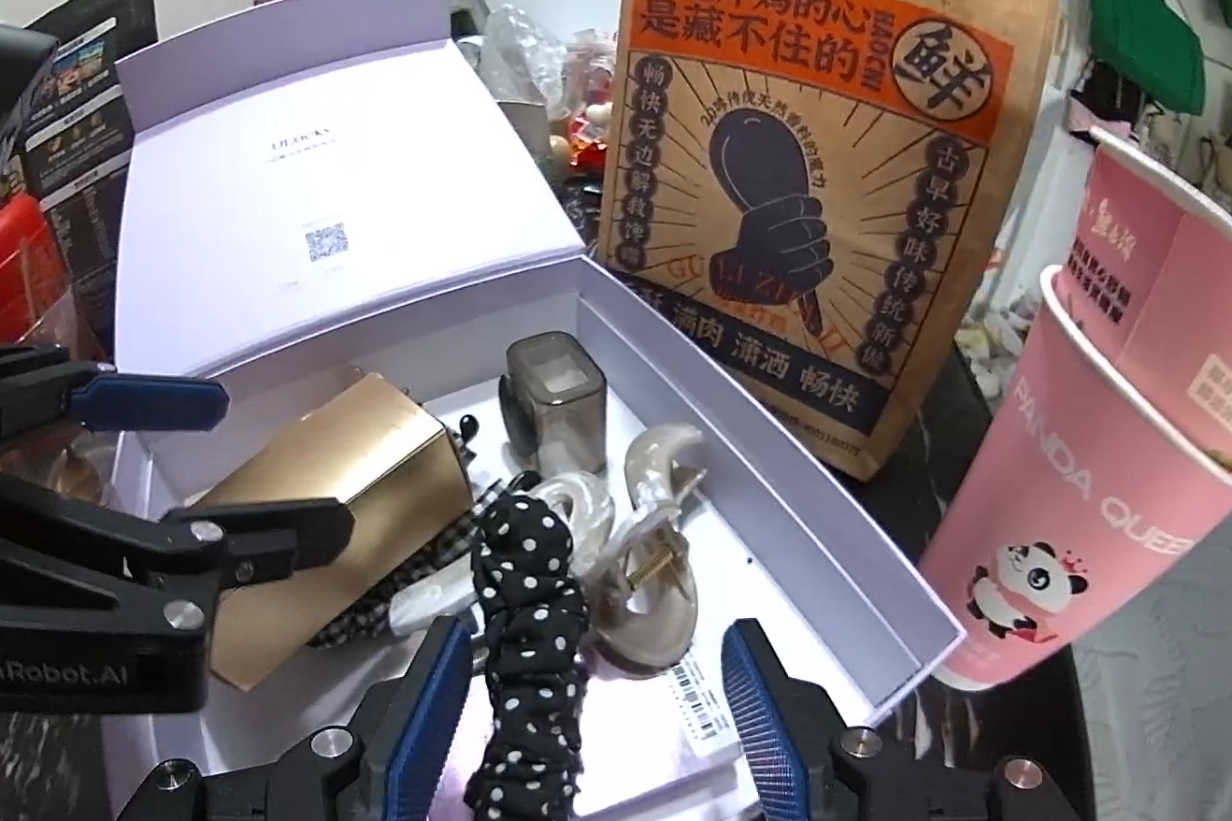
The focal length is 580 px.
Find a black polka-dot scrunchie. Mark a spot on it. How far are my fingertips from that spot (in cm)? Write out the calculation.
Where the fingertips would meet: at (602, 635), depth ≈ 12.9 cm
Black polka-dot scrunchie: at (522, 785), depth ≈ 11.6 cm
Forward = object depth − fingertip depth = 11.6 − 12.9 = -1.3 cm
Right of the fingertips ≈ -1.8 cm
Down from the fingertips ≈ 3.3 cm
Distance = √(forward² + right² + down²) = √((-1.3)² + (-1.8)² + 3.3²) = 4.0 cm
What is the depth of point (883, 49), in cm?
12.7
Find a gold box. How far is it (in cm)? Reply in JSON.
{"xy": [372, 452], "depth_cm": 15.4}
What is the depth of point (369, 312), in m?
0.219
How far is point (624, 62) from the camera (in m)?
0.181
